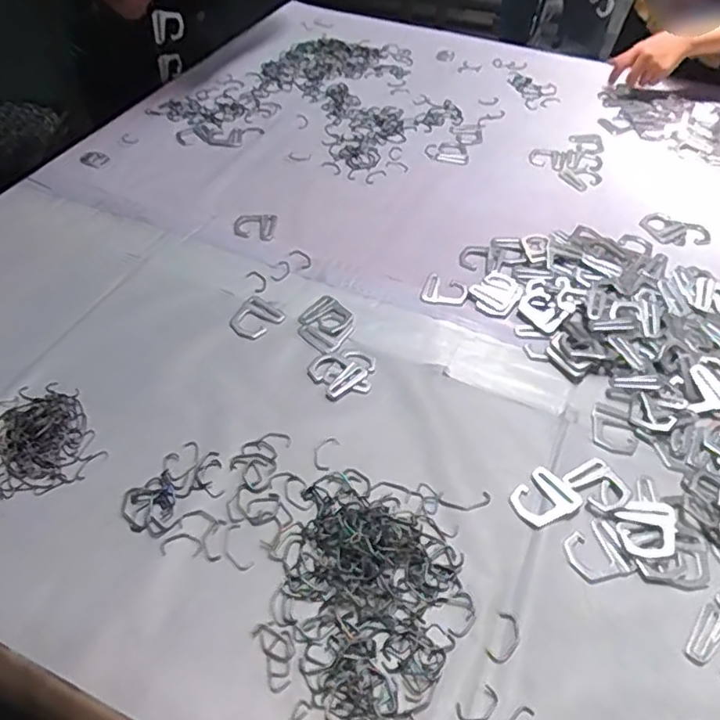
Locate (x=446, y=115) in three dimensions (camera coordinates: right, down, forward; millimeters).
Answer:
(137, -388, 960)

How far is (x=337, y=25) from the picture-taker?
1.16 m

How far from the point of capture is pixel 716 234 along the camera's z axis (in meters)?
0.78

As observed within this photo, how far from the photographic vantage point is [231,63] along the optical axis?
1058mm

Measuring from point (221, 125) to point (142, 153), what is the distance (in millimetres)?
126

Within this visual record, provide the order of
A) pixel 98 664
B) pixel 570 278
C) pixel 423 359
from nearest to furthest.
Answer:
pixel 98 664 < pixel 423 359 < pixel 570 278

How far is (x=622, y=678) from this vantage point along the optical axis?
434 millimetres

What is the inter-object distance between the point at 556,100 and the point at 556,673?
893 mm

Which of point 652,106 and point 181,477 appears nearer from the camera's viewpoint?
point 181,477

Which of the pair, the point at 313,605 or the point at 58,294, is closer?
the point at 313,605

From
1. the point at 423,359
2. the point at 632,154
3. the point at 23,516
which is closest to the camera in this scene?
the point at 23,516

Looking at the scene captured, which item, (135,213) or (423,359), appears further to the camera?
(135,213)

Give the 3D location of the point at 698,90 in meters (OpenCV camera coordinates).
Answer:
(0.571, -0.455, 1.022)

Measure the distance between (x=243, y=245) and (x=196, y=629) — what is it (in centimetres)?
44.9

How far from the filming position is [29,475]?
52.5cm

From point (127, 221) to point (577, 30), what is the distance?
6.134ft

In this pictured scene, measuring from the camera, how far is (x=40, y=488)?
1.712 feet

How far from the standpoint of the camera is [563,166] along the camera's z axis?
87.6cm

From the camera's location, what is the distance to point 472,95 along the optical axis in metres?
1.00

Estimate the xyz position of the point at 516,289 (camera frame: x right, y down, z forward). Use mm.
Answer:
(181, -82, 700)

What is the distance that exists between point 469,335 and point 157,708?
439 mm

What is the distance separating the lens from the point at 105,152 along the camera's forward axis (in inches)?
34.35

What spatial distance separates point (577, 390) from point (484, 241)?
0.783ft
